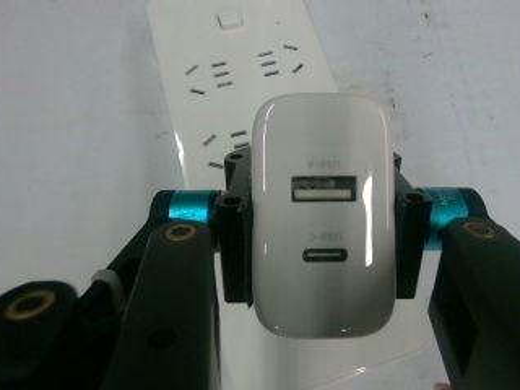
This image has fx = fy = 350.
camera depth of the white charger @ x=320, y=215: 3.6 inches
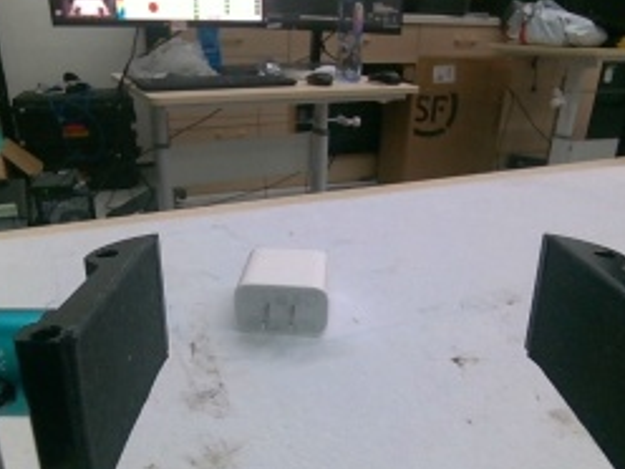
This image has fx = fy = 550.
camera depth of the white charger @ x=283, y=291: 10.5 inches
